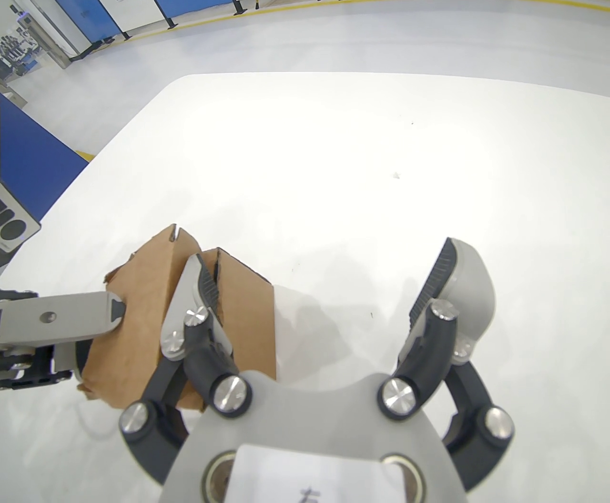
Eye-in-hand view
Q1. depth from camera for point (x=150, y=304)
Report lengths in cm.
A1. 10.9 cm

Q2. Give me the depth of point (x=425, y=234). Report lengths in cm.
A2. 20.1 cm

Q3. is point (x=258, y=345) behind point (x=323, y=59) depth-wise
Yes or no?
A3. no

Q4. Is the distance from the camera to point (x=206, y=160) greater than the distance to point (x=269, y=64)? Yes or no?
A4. no

